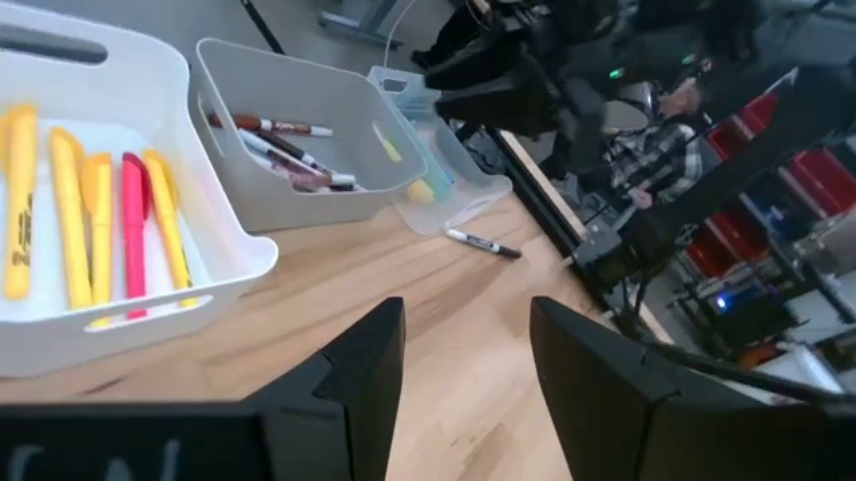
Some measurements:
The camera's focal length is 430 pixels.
**Is it accurate to tell a viewer of this photo that the yellow pen at (22, 115) sits on the left side of the yellow marker at (165, 193)?**
Yes.

**Counting items across the picture from one side, which side, left or right, should you count from for the yellow pen at (22, 115) to be counted after the yellow marker at (165, 193)?**
Right.

**In a y-up frame laid over the photo, is the y component of the offset vector from the yellow marker at (165, 193) toward the yellow pen at (22, 115) negative or positive?**
Positive.

**If you slide a sheet of paper down over the printed photo from its top edge, which of the yellow pen at (22, 115) or the yellow marker at (165, 193) gets hidden first?**
The yellow pen.

